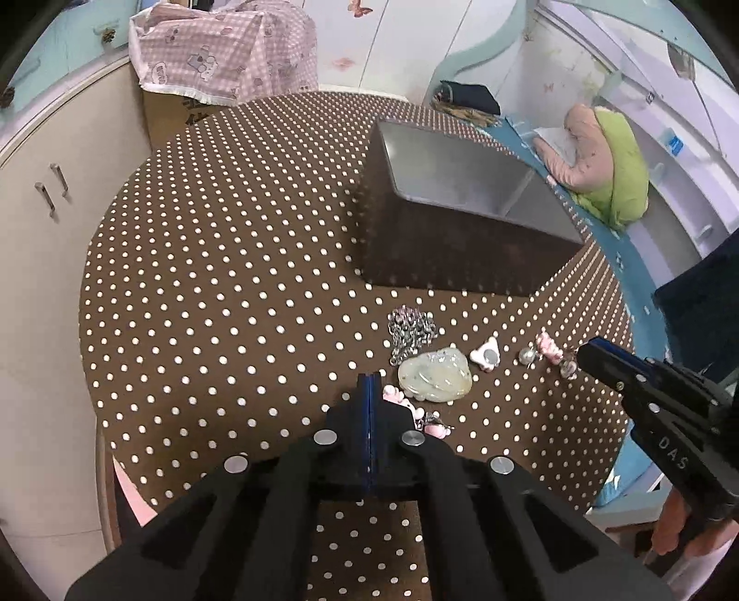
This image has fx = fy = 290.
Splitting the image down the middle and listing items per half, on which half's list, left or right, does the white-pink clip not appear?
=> left
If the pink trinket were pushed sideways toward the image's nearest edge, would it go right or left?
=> right
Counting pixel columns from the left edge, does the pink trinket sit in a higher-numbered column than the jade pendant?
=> yes
